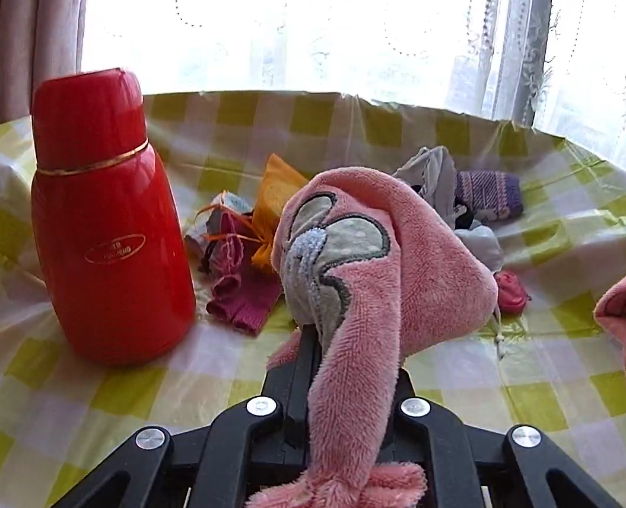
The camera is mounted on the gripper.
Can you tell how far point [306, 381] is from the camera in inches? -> about 3.5 inches
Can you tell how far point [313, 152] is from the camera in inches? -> about 19.8 inches
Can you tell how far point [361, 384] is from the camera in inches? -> about 2.9 inches
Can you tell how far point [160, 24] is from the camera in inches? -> about 18.5 inches
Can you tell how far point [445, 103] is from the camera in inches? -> about 20.7 inches
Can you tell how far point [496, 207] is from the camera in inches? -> about 17.9 inches
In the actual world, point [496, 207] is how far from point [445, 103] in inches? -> about 7.7 inches
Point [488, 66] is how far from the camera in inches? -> about 18.7 inches
